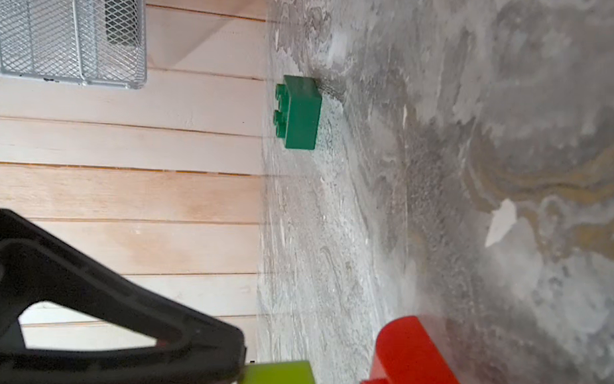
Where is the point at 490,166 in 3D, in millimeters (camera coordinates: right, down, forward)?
(44, -5, 104)

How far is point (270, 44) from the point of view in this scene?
1.575 ft

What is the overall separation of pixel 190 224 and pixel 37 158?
7.60 inches

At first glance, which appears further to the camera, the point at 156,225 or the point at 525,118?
the point at 156,225

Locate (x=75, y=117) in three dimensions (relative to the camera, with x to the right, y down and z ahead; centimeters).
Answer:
(-27.7, -8.0, 57.3)

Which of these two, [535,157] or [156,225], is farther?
[156,225]

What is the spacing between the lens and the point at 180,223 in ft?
2.057

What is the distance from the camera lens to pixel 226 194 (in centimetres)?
63.0

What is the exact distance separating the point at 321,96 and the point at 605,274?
0.216m

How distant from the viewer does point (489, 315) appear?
0.101 meters

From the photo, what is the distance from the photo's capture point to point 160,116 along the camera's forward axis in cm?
58.9

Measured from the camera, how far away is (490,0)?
0.107 meters

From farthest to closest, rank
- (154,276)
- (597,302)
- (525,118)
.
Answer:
(154,276), (525,118), (597,302)

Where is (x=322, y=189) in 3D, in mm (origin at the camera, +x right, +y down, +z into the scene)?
(10, 0, 264)

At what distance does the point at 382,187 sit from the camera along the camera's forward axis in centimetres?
17.2

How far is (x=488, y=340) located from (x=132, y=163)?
1.858ft

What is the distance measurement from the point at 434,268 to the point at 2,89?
590mm

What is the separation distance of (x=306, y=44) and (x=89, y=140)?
37.8cm

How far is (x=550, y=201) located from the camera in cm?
8.4

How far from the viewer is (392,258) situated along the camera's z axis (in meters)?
0.159

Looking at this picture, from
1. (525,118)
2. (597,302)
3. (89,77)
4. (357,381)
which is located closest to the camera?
(597,302)

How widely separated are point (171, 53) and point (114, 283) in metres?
0.491

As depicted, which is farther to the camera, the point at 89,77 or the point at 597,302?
the point at 89,77
